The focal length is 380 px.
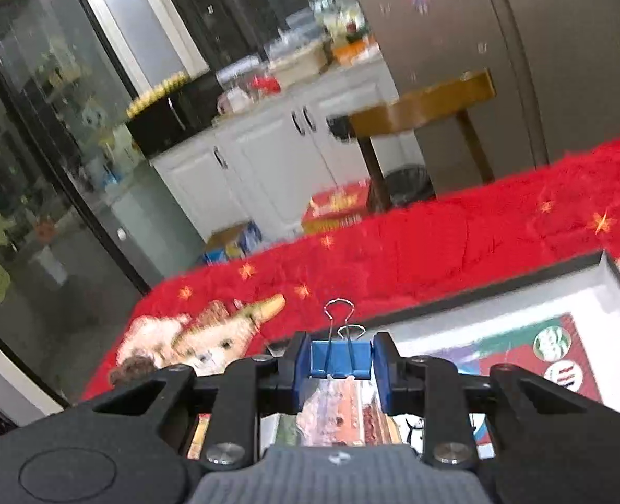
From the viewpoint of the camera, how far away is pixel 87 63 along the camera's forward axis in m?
1.809

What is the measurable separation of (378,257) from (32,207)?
169.6 cm

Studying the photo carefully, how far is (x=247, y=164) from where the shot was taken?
6.239 feet

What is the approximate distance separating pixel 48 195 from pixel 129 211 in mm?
540

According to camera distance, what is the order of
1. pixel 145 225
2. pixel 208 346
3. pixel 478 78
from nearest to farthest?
pixel 208 346
pixel 478 78
pixel 145 225

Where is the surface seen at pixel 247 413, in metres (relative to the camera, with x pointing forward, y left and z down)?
(0.071, 0.013, 0.031)

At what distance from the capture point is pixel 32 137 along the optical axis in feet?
4.753

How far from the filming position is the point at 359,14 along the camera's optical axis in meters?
1.531

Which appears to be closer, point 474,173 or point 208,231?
point 474,173

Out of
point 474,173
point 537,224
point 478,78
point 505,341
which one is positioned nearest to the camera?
point 505,341

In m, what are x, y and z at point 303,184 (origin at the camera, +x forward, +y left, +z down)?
(1.907, 0.034, -0.334)

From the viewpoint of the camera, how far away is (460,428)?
0.203 feet

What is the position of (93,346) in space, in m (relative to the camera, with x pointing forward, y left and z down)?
(1.627, 1.049, 0.452)

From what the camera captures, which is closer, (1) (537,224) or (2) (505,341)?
(2) (505,341)

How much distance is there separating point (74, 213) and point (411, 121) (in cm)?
160.6

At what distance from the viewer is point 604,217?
31.7cm

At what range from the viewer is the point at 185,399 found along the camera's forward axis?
3.20 inches

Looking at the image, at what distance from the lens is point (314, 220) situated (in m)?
1.768

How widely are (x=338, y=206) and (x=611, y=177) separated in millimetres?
1426

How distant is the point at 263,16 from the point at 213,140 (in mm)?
767

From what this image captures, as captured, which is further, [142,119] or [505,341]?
[142,119]

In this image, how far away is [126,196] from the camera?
6.628 feet

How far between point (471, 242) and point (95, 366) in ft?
5.885
